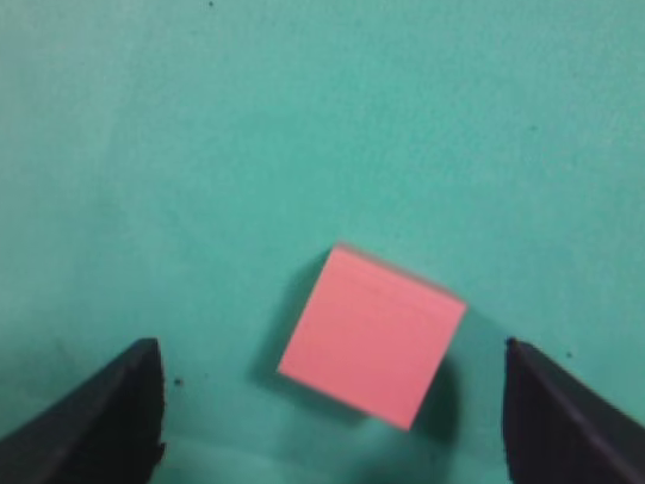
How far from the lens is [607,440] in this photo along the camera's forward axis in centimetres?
8.1

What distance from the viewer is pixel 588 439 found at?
82 millimetres

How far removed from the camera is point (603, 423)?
8.5 centimetres

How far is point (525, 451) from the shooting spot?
103 mm

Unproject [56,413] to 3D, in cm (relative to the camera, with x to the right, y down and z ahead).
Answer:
(-3.8, 2.5, 8.7)

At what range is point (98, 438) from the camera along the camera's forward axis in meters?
0.086

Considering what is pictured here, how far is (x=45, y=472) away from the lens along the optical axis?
72 millimetres

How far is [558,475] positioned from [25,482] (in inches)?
2.90

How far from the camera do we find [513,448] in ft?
0.355

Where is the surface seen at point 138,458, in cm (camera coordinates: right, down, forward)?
(-3.1, 3.6, 10.2)

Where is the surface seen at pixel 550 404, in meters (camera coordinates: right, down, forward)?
(0.036, 0.025, 0.093)

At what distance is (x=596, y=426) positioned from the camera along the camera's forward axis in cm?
8.4

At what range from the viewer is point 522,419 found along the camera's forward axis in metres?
0.103
